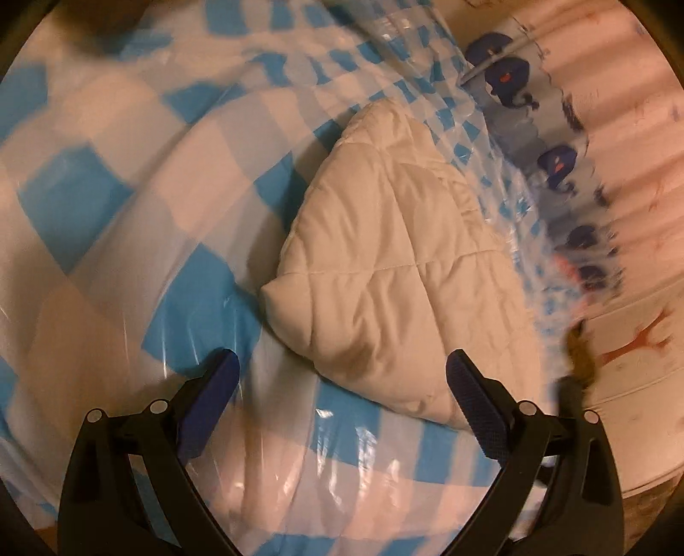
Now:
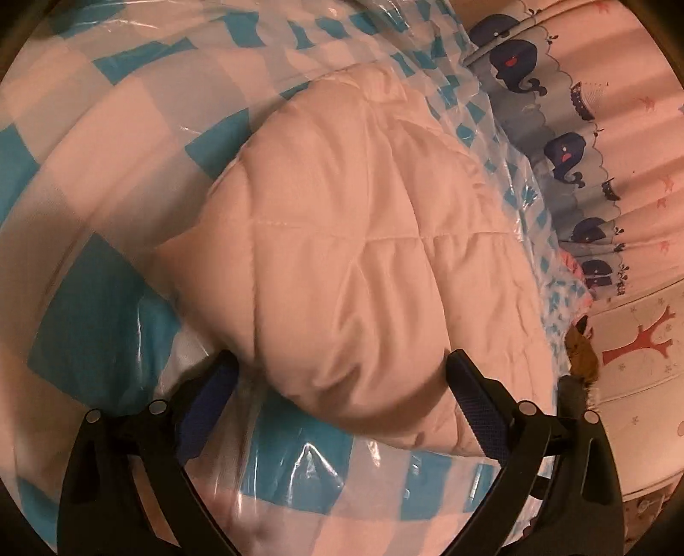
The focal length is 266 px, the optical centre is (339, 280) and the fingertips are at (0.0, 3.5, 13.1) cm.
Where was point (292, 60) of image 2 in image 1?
[316, 98]
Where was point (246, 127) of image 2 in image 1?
[292, 170]
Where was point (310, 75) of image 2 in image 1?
[332, 112]
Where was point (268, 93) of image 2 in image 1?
[303, 132]
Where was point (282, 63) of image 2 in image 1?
[309, 103]
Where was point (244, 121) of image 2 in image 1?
[290, 164]
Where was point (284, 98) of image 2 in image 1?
[316, 138]
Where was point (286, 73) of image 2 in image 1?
[314, 113]
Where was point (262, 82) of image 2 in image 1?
[298, 122]
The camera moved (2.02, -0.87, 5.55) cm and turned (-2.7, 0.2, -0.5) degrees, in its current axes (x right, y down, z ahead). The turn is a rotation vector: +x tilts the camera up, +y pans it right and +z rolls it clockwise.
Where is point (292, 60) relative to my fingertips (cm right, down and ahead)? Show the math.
Match in image 1: (316, 98)
Lens distortion: too large to triangulate
Estimated depth ≈ 18.7 cm
Right of the camera ≈ -4.5 cm
Down from the camera ≈ -21.3 cm
Offset = (right, down, depth) − fingertips = (-4.5, -21.3, 18.7) − (0.0, 3.5, 13.1) = (-4.5, -24.8, 5.6) cm
Between the fingers? no
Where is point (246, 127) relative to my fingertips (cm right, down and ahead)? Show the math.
Match in image 1: (292, 170)
Lens distortion: too large to triangulate
Estimated depth ≈ 13.6 cm
Right of the camera ≈ -5.6 cm
Down from the camera ≈ -9.4 cm
Offset = (right, down, depth) − fingertips = (-5.6, -9.4, 13.6) − (0.0, 3.5, 13.1) = (-5.6, -12.9, 0.5) cm
Between the fingers? no
